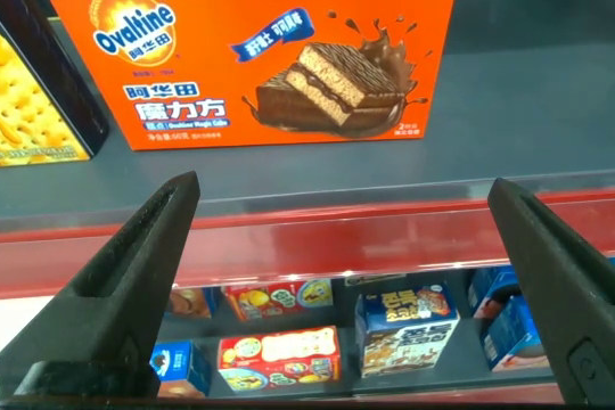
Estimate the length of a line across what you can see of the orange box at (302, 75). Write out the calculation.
Real size ≈ 16.6 cm
Edge pixels: (91, 75), (436, 75)
Size in pixels = 436 - 91 = 345 px
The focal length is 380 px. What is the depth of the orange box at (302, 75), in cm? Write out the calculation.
Depth = focal length · real size / size in pixels = 380 · 16.6 / 345 = 18.3 cm
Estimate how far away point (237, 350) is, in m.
0.433
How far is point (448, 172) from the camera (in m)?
0.189
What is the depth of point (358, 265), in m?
0.192
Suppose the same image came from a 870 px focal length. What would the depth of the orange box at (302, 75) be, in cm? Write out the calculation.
Depth = focal length · real size / size in pixels = 870 · 16.6 / 345 = 41.9 cm
